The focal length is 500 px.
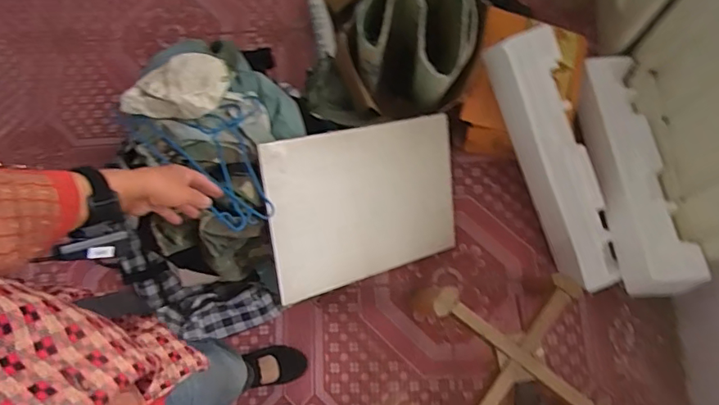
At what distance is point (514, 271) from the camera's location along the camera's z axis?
4.312 feet

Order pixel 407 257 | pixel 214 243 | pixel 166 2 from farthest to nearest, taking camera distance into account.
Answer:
1. pixel 166 2
2. pixel 407 257
3. pixel 214 243

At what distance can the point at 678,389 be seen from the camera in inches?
49.45

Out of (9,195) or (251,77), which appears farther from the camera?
(251,77)

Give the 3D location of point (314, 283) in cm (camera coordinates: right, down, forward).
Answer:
(-10.1, 17.9, 111.9)

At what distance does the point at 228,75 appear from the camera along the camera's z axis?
104.6 centimetres

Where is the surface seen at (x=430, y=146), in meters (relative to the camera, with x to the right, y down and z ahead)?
(0.168, -0.133, 1.197)

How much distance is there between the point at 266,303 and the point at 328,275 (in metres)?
0.241

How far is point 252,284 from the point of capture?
127.2 cm

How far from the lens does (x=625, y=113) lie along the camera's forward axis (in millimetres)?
1294

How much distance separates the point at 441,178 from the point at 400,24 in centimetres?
37.7

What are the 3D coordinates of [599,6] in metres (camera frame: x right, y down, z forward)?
(0.648, -0.529, 1.358)

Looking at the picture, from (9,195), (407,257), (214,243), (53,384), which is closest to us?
(53,384)

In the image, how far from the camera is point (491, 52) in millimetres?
1146

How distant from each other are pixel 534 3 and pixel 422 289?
994 mm

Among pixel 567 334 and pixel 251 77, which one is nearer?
pixel 251 77

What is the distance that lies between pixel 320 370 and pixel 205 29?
3.543 ft

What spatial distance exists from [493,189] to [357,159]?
0.447 metres

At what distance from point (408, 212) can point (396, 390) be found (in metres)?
0.447

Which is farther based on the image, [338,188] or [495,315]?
[495,315]

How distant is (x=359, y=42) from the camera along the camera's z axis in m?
1.155

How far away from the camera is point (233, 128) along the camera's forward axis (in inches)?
41.13

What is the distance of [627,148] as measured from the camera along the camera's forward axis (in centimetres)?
124.9
